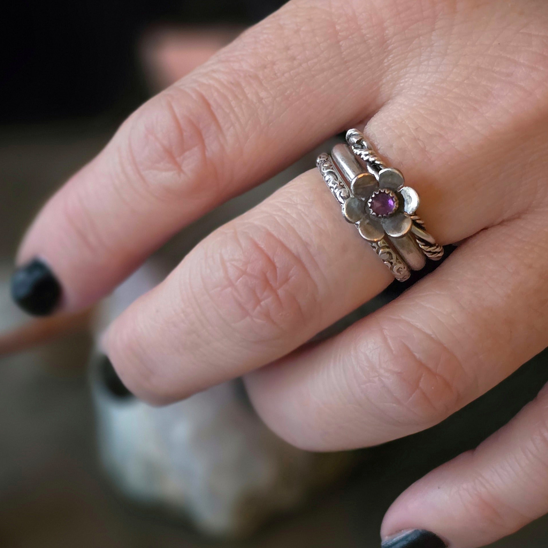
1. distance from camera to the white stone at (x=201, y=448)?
About 7.9 inches from the camera.
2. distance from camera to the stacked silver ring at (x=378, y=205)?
About 5.9 inches from the camera.
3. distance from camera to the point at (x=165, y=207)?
About 6.5 inches from the camera.
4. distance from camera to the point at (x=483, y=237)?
About 6.1 inches from the camera.
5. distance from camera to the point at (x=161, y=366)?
About 6.5 inches from the camera.
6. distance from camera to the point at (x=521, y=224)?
About 6.1 inches from the camera.
